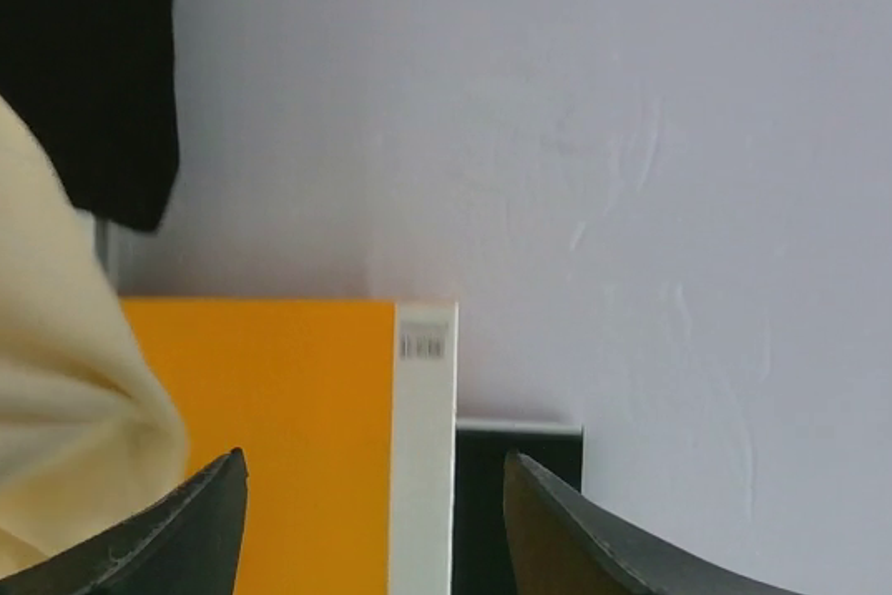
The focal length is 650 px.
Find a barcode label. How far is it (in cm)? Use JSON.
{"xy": [422, 343], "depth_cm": 35.4}
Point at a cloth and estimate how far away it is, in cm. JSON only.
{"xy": [72, 45], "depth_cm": 36.0}
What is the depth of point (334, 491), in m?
0.376
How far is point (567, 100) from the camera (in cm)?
36.8
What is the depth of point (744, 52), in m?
0.333
